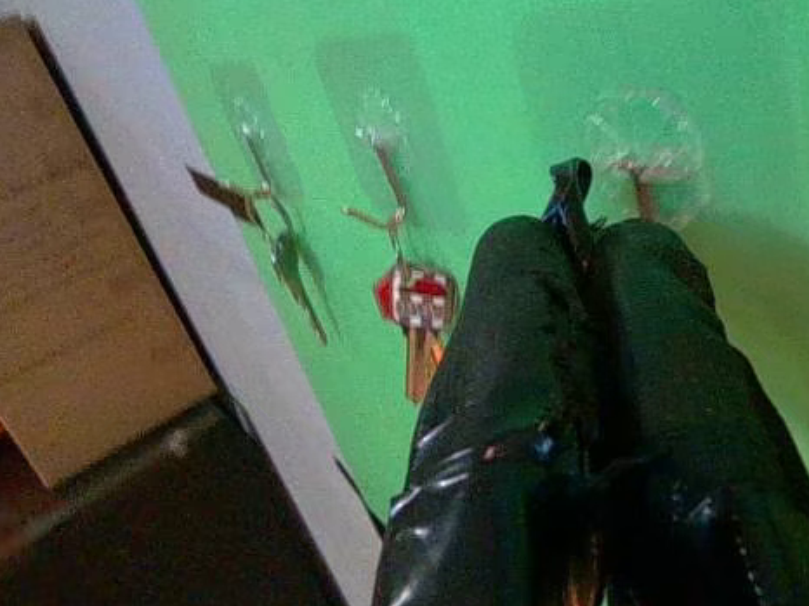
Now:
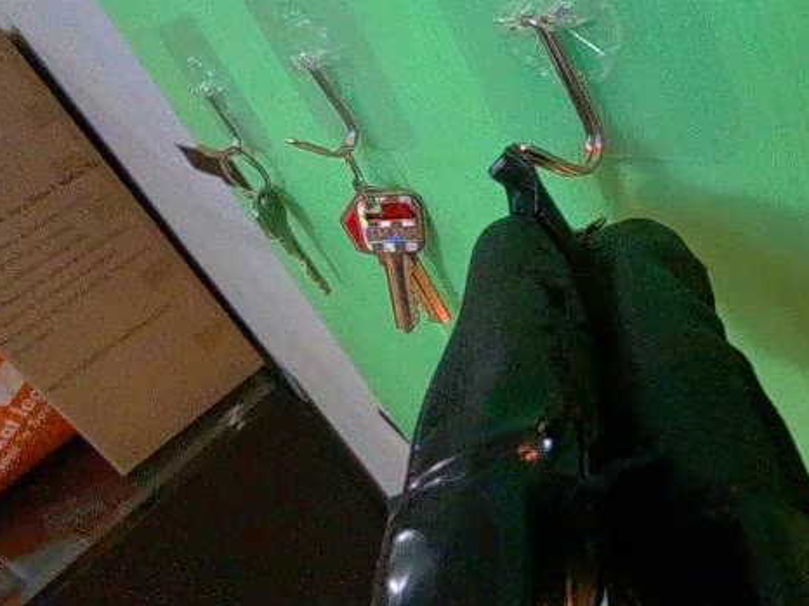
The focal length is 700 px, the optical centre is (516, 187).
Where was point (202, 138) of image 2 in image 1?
[226, 171]
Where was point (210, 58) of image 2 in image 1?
[261, 105]
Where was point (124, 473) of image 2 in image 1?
[48, 485]
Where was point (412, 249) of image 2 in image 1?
[437, 326]
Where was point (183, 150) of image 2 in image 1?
[192, 173]
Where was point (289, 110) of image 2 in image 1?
[333, 171]
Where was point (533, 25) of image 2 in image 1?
[628, 169]
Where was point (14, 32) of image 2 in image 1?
[33, 22]
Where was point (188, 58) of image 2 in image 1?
[233, 98]
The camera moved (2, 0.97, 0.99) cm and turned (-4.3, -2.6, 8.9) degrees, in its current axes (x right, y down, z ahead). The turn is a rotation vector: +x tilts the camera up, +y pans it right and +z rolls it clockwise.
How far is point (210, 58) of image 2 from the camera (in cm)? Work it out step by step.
Match in image 1: (261, 105)
Lens distortion: small
Corrected for the turn = (261, 105) rotated by (4.3, 2.6, -8.9) degrees = (281, 91)
Shift in x = 281 - 210 = 71 px
Pixels from centre = 281 - 516 = -235 px
Depth = (focal length × move right - pixels from centre × move ahead) / shift = (700 × 2 - (-235) × 0.99) / 71 = (1400 - (-232.65)) / 71 = 1632.65 / 71 = 23.0 cm
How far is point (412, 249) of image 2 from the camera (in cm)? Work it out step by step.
Match in image 1: (437, 326)
Lens distortion: small
Corrected for the turn = (437, 326) rotated by (4.3, 2.6, -8.9) degrees = (488, 280)
Shift in x = 488 - 412 = 76 px
Pixels from centre = 488 - 516 = -28 px
Depth = (focal length × move right - pixels from centre × move ahead) / shift = (700 × 2 - (-28) × 0.99) / 76 = (1400 - (-27.72)) / 76 = 1427.72 / 76 = 18.8 cm
